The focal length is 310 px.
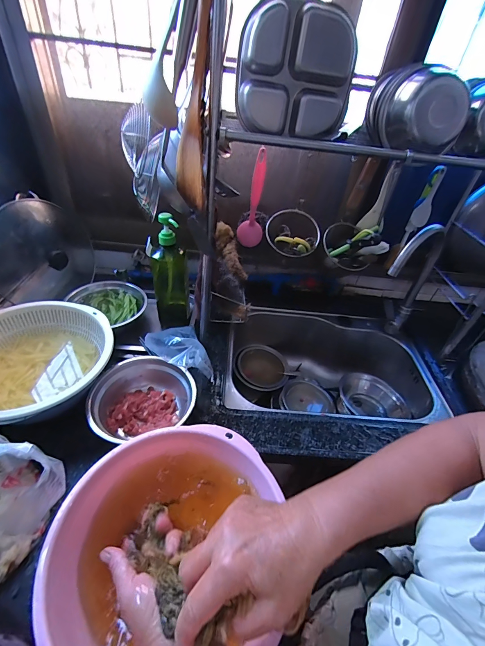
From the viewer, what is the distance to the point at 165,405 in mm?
606

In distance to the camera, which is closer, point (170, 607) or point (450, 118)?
point (170, 607)

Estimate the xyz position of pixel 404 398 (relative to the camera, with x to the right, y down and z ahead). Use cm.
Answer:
(43.3, 20.2, 82.0)

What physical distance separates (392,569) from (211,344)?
21.21 inches

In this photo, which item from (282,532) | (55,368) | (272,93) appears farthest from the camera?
(55,368)

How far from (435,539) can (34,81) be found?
0.954 m

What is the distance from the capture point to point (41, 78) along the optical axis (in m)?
0.637

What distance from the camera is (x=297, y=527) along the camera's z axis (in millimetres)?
259

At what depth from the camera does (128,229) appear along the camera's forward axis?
2.774 ft

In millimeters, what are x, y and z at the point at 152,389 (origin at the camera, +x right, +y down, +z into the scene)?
(-188, 138, 637)

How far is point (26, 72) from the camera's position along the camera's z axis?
613 mm

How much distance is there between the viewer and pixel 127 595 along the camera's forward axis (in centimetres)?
30.9

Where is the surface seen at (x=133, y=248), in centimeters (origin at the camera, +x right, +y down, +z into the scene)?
(-30.4, -20.9, 85.8)

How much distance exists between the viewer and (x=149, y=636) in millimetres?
280

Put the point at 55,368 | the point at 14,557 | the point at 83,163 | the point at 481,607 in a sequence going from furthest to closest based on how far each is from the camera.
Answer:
the point at 83,163 → the point at 55,368 → the point at 14,557 → the point at 481,607

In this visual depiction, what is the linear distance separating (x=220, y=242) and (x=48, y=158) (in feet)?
1.437

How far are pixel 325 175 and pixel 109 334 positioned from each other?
62.2 cm

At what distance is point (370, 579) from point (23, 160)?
38.44 inches

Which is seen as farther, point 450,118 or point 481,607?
point 450,118

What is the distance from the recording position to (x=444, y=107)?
0.493 m

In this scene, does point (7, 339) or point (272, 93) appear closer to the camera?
point (272, 93)

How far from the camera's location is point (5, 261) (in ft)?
2.346

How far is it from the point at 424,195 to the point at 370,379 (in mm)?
490
